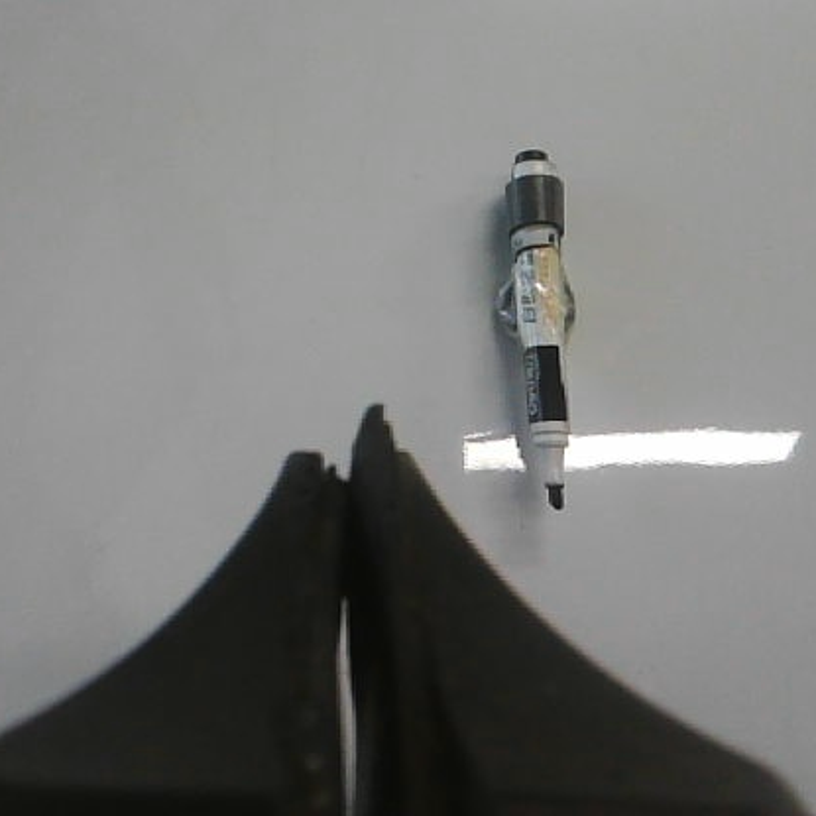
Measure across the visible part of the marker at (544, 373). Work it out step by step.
True size ≈ 13.5 cm
Edges: (532, 150), (551, 503)
Size in the image = √((551 - 532)² + (503 - 150)²) = 354 px
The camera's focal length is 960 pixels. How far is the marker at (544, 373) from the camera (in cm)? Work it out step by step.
Distance = focal length × true size / size in the image = 960 × 13.5 / 354 = 36.6 cm
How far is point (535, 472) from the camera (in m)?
0.370
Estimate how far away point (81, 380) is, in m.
0.390
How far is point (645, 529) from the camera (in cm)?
36.3
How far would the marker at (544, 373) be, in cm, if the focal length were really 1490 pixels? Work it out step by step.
Distance = focal length × true size / size in the image = 1490 × 13.5 / 354 = 56.8 cm
